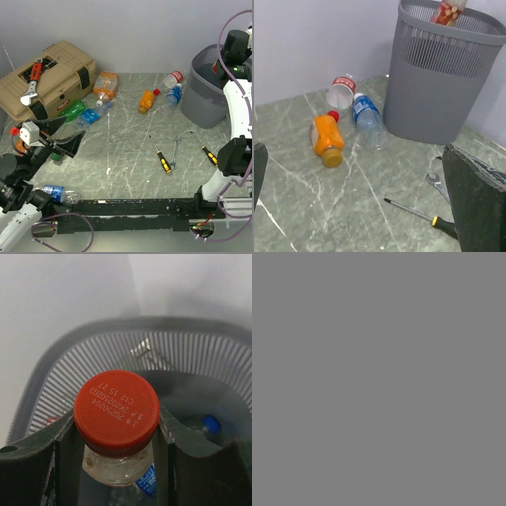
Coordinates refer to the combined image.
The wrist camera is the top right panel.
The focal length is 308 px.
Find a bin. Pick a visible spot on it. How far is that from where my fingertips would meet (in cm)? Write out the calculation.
Where the fingertips would meet: pixel (353, 148), depth ~ 14.9 cm
Bin: pixel (428, 82), depth ~ 67.7 cm
Ahead = object depth - fingertip depth = 67.7 - 14.9 = 52.8 cm
Right of the fingertips ~ 14.3 cm
Down from the fingertips ~ -8.4 cm
Straight-line distance = sqrt(ahead**2 + right**2 + down**2) = sqrt(52.8**2 + 14.3**2 + (-8.4)**2) = 55.3 cm
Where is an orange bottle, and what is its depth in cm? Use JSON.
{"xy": [326, 141], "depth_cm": 64.1}
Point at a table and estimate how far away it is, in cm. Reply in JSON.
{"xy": [301, 239], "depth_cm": 49.3}
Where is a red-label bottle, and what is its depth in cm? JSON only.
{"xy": [340, 91], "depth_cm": 84.0}
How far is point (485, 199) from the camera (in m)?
0.096
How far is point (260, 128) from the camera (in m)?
0.710
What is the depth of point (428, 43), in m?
0.629
